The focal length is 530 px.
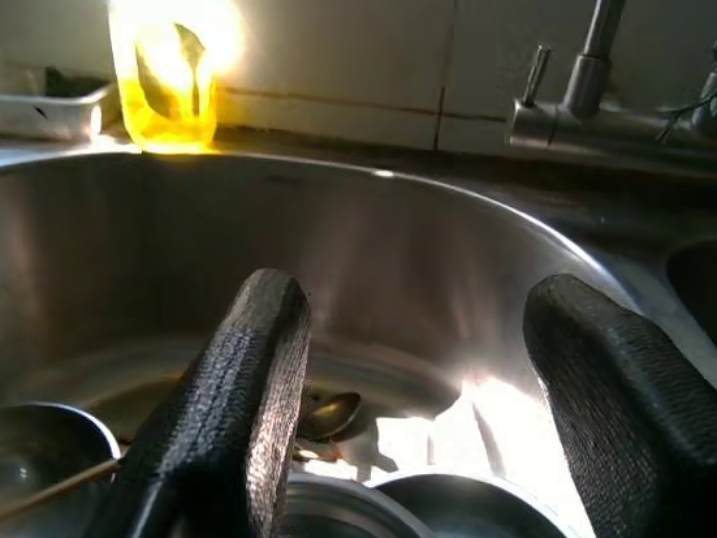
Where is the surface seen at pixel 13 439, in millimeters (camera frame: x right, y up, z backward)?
(-226, -111, -356)

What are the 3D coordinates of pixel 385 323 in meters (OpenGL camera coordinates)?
(0.025, -0.048, -0.468)

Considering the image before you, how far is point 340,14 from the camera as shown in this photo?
42.3 centimetres

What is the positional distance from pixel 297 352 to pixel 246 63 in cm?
42.3

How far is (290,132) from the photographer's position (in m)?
0.48

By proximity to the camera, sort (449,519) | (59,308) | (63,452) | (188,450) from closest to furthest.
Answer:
(188,450) < (449,519) < (63,452) < (59,308)

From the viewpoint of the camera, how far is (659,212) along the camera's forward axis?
390mm

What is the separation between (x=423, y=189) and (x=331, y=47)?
0.478ft

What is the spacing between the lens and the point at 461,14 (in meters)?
0.41

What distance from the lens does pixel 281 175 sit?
43.5 cm

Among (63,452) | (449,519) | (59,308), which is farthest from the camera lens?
(59,308)

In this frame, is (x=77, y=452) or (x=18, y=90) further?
(x=18, y=90)

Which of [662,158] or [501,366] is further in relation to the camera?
[501,366]

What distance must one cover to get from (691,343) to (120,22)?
425 mm

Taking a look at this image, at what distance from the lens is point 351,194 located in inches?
16.94

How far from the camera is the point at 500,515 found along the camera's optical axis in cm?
29.5

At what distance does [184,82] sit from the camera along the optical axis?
0.40m

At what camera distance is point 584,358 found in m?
0.08

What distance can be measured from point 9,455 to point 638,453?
39.8cm

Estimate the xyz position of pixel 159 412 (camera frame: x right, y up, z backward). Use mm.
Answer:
(-24, -17, -64)

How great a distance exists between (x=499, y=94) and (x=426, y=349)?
225 mm

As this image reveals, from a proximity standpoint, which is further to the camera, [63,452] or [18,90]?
[18,90]

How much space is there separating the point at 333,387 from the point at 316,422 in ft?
0.13
